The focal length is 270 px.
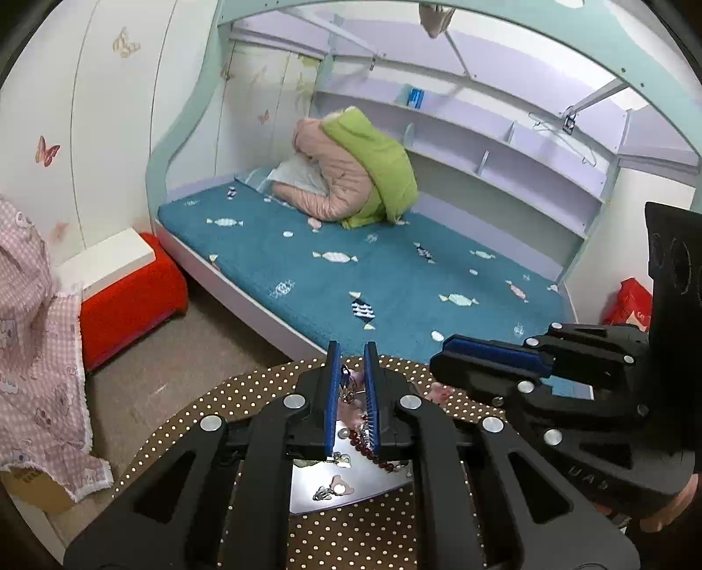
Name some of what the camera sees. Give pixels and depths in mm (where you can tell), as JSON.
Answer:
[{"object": "silver tray", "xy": [351, 487], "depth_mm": 202}, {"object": "polka-dot table", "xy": [210, 408]}]

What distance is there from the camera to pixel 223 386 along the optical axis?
25.8 centimetres

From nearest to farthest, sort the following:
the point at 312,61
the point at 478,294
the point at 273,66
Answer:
the point at 478,294, the point at 273,66, the point at 312,61

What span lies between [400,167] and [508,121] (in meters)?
0.70

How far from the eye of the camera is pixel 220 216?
1.08m

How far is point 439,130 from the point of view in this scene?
4.242ft

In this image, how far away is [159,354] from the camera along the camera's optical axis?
917mm

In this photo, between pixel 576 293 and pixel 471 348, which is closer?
pixel 471 348

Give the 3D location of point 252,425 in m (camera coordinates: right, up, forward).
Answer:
(-0.029, -0.042, 0.067)

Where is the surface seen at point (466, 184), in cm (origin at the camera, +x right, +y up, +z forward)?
(66.3, 56.3, 138.6)

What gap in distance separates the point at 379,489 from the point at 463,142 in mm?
1553

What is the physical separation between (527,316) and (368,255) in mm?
753

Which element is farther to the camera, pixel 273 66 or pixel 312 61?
pixel 312 61

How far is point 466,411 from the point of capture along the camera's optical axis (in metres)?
0.30

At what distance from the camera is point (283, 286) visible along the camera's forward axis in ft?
2.75

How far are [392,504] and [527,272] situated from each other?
5.008 ft

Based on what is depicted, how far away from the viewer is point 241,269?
0.85 meters

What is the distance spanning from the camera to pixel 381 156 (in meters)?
1.16
